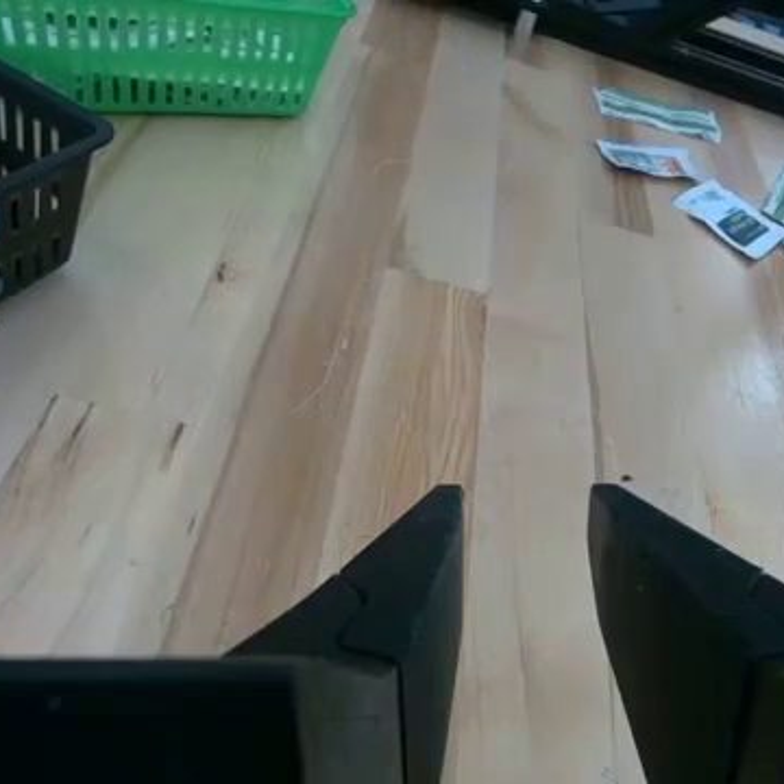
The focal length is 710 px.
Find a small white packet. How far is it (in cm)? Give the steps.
Position in the image: (711, 203)
Opposite edges: (690, 190), (772, 247)
Span in pixels = √((772 - 690)² + (247 - 190)²) = 100 px
True span ≈ 5.8 cm
Distance = focal length · true span / span in pixels = 710 · 5.8 / 100 = 41.2 cm
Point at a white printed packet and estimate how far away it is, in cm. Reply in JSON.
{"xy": [663, 162], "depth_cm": 42.7}
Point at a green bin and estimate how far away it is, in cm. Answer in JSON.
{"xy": [136, 55], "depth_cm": 28.5}
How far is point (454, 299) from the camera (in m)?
0.293
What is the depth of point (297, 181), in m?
0.313
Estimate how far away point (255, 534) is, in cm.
20.1
